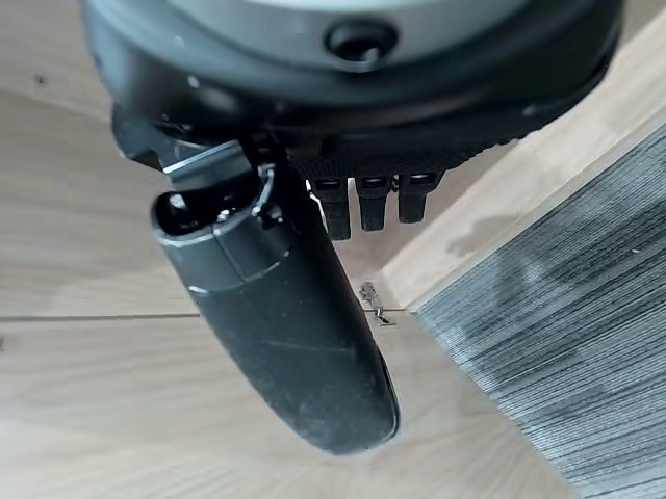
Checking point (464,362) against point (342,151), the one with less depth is point (342,151).
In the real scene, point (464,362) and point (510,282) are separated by 19.1 cm, point to point.
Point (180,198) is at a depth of 6.1 cm.
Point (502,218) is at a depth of 56.0 cm.
